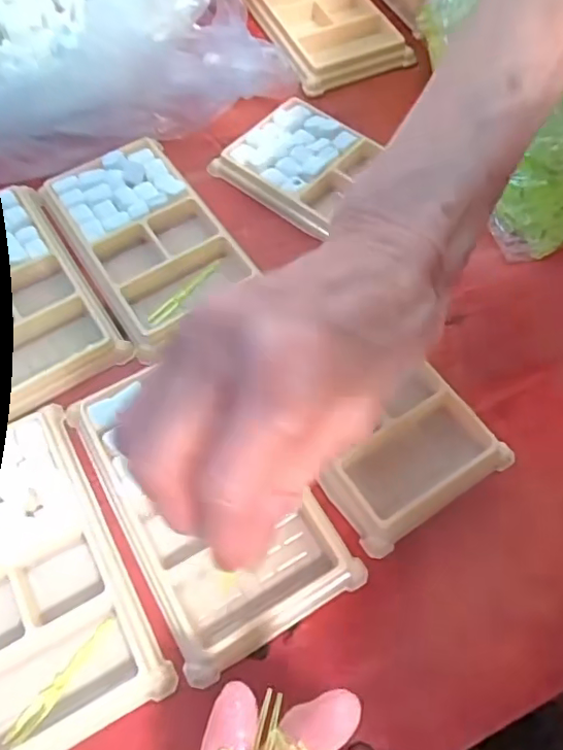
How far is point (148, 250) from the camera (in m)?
0.322
